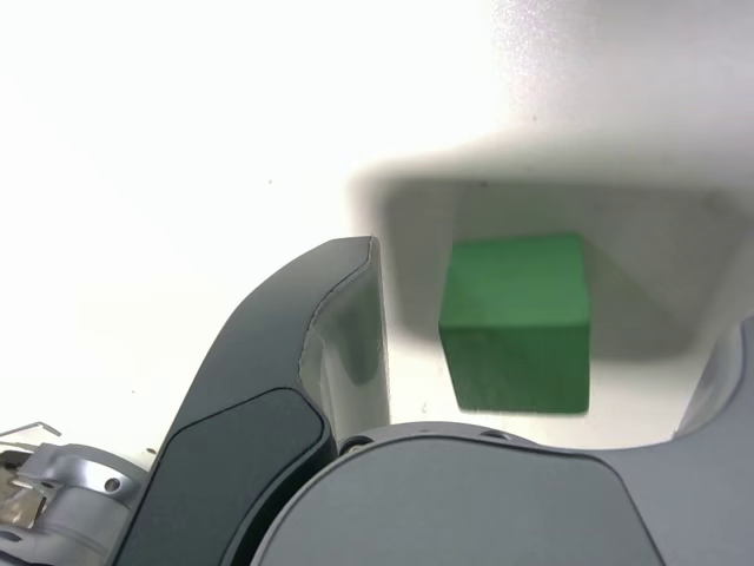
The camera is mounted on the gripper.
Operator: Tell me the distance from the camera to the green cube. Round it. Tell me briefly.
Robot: 12cm, roughly.
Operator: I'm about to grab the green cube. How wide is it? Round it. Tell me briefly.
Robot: roughly 4cm
